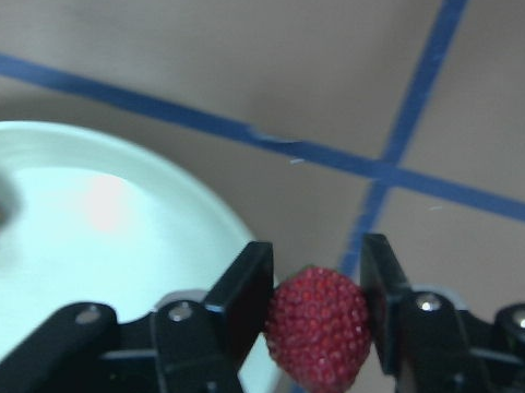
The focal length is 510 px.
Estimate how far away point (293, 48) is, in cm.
20.5
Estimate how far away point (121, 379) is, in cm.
9.7
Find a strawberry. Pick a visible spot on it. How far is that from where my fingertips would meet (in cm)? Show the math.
Where the fingertips would meet: at (312, 265), depth ~ 15.9 cm
Strawberry: at (317, 323), depth ~ 12.6 cm
Ahead = object depth - fingertip depth = 12.6 - 15.9 = -3.3 cm
Right of the fingertips ~ -0.1 cm
Down from the fingertips ~ 0.6 cm
Distance = sqrt(ahead**2 + right**2 + down**2) = sqrt((-3.3)**2 + (-0.1)**2 + 0.6**2) = 3.4 cm
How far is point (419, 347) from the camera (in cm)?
9.1
